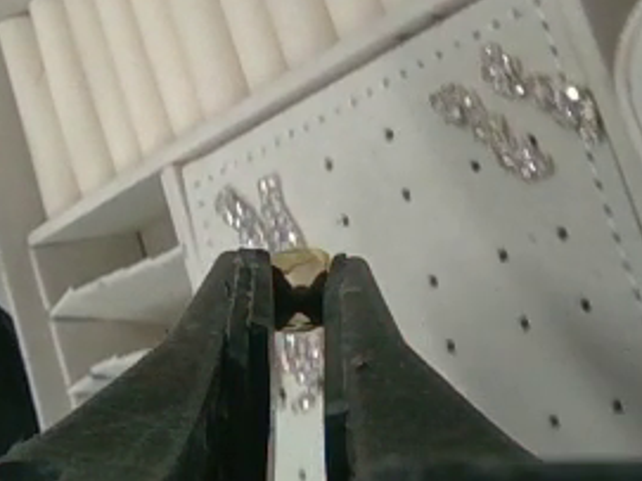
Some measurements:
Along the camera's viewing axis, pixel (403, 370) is 10 centimeters out.
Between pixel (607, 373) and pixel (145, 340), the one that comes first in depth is pixel (607, 373).
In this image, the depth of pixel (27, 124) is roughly 27 centimeters.
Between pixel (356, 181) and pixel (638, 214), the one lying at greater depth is pixel (356, 181).
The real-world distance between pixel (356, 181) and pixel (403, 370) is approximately 10 centimeters.
